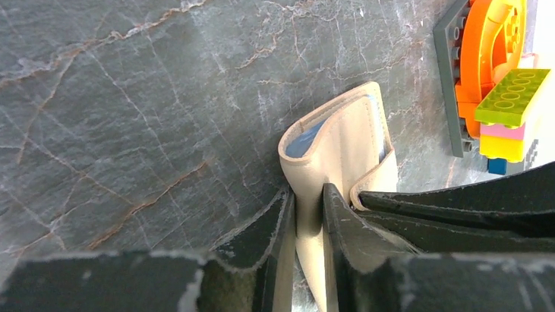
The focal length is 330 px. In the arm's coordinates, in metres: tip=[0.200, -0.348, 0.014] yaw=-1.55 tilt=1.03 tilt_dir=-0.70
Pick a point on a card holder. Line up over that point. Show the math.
Card holder: pixel (335, 146)
Where the gripper would land: (308, 191)
Gap right in the image ≈ 0.009 m
Gap up in the image ≈ 0.020 m
Image right, in the arm's axes = (cos(yaw), sin(yaw)) = (cos(-1.55), sin(-1.55)) = (0.021, -1.000)
Image up, in the arm's axes = (-sin(yaw), cos(yaw)) = (1.000, 0.021)
Move = gap right * image right + gap up * image up = 0.009 * (0.021, -1.000) + 0.020 * (1.000, 0.021) = (0.020, -0.009) m
Goal = tip + move = (0.200, -0.348) + (0.020, -0.009) = (0.220, -0.357) m
Distance to move = sqrt(0.020^2 + (-0.009)^2) = 0.022 m
Lined up before moving (within 0.02 m)? 0.022 >= 0.02, so no
